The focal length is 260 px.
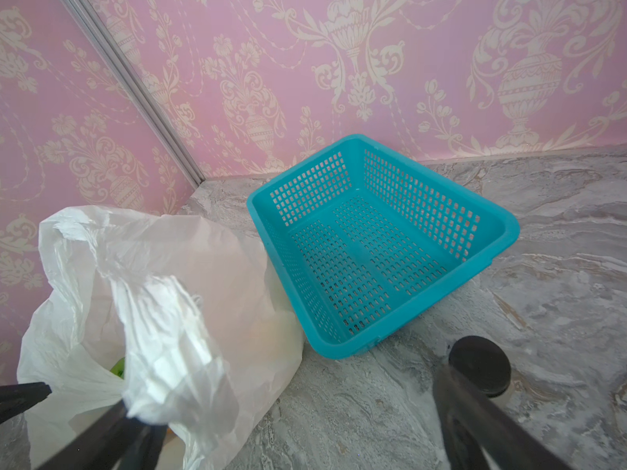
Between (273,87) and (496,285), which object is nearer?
(496,285)

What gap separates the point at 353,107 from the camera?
0.57m

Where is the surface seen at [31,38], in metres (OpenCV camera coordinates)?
(-0.600, -0.391, 0.521)

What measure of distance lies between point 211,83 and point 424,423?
0.74 metres

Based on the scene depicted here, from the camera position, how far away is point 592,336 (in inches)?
11.96

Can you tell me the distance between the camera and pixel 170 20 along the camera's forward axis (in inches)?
21.92

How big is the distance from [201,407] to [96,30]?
34.69 inches

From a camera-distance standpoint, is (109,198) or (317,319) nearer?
(317,319)

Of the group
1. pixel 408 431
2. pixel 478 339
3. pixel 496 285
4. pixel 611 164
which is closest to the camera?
pixel 478 339

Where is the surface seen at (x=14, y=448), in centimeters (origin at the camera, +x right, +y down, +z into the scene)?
(-49.8, 33.2, 42.2)

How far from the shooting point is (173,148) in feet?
2.66

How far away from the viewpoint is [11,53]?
498 mm

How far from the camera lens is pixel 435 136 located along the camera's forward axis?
0.56 m

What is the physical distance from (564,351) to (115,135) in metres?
0.96

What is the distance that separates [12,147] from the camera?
507 millimetres

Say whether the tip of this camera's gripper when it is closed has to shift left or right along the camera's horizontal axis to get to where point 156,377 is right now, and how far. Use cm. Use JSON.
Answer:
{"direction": "left", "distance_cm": 4.5}

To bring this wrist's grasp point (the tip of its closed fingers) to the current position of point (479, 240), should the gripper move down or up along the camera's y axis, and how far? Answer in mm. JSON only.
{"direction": "up", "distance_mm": 42}

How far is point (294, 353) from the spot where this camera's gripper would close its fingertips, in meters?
0.28

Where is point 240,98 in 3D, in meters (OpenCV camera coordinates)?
(-0.184, -0.319, 0.641)

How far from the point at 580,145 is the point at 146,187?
101.0 cm

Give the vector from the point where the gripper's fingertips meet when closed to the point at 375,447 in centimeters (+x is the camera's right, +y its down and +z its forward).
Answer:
(7.2, 16.8, 20.0)

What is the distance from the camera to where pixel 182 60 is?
617 mm

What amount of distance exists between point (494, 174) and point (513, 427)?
0.53 m

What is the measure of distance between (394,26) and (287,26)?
19.9cm

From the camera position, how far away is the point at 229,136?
2.420 feet

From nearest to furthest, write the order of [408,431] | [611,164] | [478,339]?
[478,339] → [408,431] → [611,164]

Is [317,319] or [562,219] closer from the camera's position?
[317,319]
